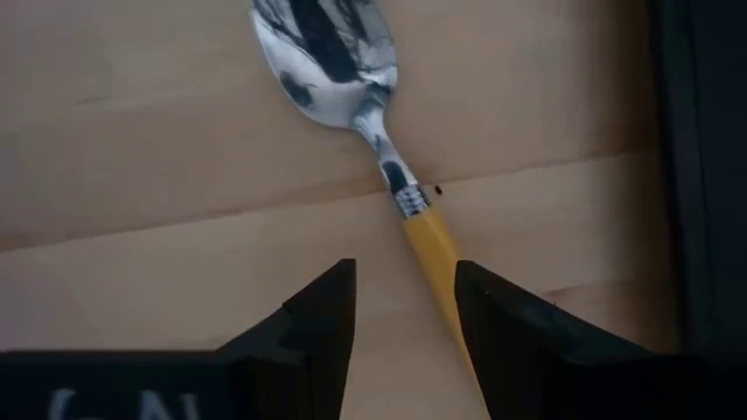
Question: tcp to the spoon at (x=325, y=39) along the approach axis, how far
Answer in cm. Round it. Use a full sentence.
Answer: To be level with the spoon at (x=325, y=39), the gripper must still advance 4 centimetres.

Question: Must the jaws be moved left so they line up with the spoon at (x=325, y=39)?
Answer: yes

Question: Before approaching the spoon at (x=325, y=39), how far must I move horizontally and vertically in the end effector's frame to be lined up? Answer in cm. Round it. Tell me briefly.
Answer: It's 3 centimetres left and 7 centimetres up.

